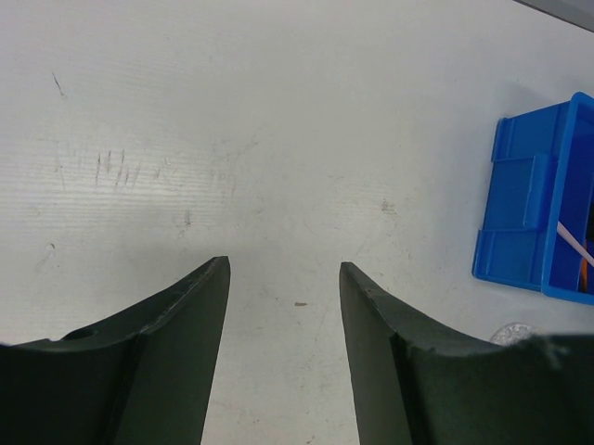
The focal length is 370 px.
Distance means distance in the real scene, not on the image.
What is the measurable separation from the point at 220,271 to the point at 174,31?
239 mm

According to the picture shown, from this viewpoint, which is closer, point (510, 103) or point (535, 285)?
point (535, 285)

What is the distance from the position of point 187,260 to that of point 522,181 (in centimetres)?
34.2

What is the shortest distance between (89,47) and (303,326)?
0.28 m

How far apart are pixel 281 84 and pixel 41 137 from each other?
19.1cm

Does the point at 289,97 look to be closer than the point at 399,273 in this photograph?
Yes

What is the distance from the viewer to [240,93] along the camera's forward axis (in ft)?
1.01

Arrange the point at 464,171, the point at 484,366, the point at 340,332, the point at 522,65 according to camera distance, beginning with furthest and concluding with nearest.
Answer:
the point at 522,65, the point at 464,171, the point at 340,332, the point at 484,366

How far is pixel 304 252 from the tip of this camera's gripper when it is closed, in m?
0.18

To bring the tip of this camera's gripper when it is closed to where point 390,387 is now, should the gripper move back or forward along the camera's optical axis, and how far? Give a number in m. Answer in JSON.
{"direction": "back", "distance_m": 0.080}

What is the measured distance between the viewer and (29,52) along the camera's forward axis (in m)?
0.25

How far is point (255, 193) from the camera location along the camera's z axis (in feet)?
1.03

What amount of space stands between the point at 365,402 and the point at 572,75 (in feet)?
1.85

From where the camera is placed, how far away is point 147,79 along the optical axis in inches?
11.04

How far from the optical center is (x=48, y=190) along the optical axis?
0.847ft

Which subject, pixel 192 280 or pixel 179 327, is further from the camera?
pixel 192 280

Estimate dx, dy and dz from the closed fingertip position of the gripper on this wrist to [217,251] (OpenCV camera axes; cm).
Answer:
(-5.9, 0.4, 15.5)

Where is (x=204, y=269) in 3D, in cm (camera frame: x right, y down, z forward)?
(-3.2, 1.5, 12.9)

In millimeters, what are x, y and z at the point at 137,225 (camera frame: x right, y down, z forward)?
(-121, -1, 281)

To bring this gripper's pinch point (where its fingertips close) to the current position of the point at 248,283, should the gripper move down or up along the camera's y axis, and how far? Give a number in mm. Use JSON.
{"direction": "down", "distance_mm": 32}

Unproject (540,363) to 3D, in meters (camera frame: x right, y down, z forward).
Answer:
(0.022, 0.012, 0.032)

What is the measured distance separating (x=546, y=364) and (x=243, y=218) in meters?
0.29

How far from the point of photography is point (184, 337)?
0.308 feet

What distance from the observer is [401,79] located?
1.213 feet

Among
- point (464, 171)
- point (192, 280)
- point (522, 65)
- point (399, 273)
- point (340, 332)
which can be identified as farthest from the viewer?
point (522, 65)

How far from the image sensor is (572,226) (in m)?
0.40

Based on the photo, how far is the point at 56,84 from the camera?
0.26m
